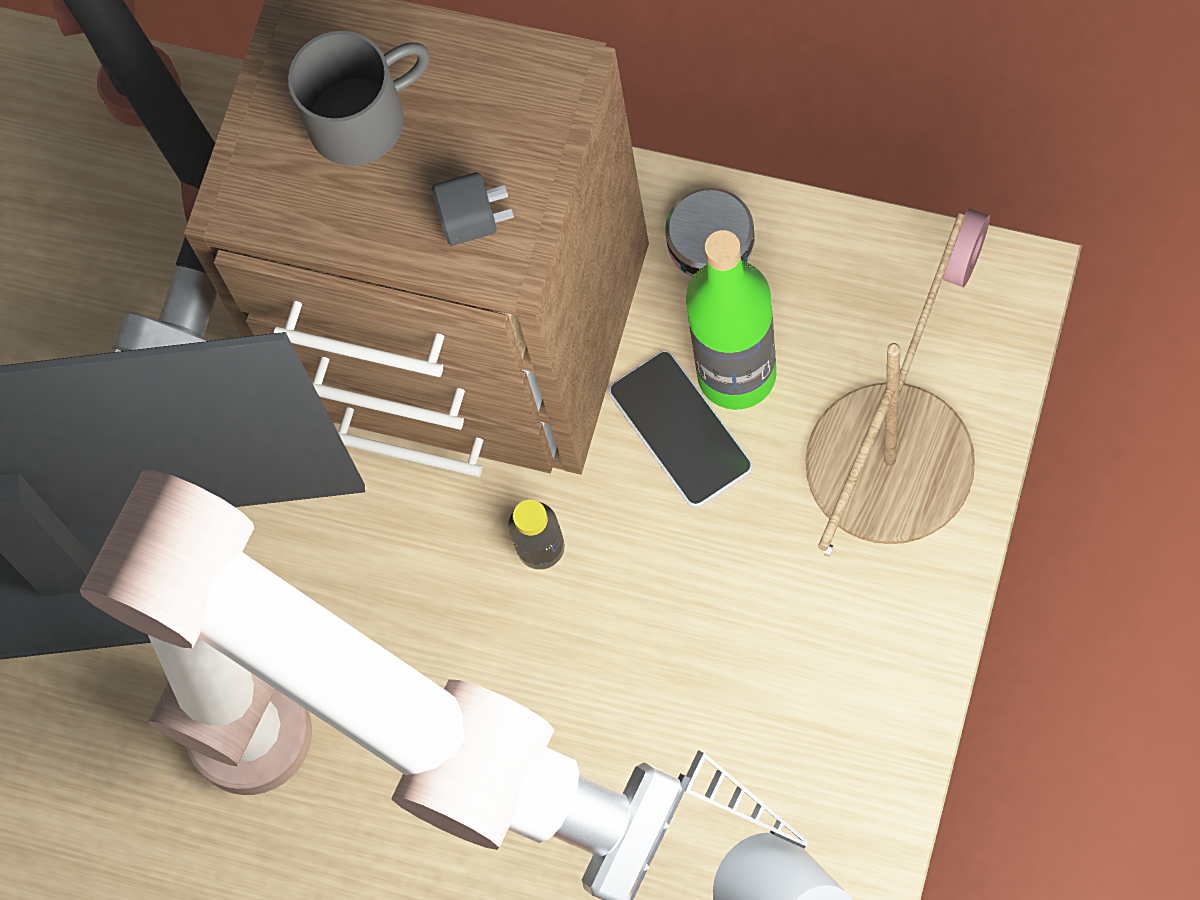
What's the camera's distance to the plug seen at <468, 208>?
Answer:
7.4ft
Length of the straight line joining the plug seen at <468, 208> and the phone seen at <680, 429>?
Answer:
1.5ft
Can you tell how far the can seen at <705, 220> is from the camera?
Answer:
8.8ft
